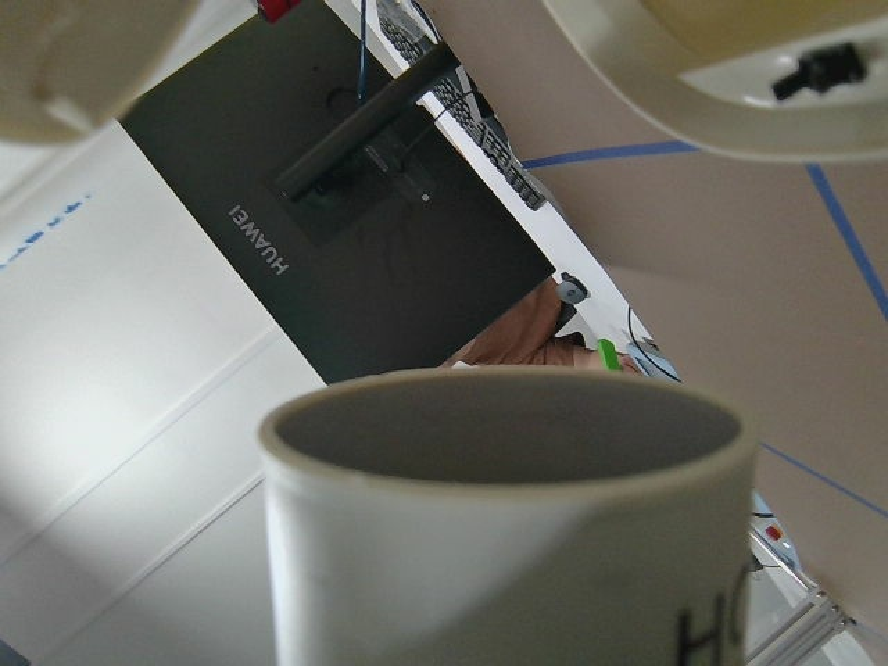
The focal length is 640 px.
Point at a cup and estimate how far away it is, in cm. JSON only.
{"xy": [491, 516], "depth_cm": 7.4}
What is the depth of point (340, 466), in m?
0.138
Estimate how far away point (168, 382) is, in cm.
258.2
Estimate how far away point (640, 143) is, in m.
0.479
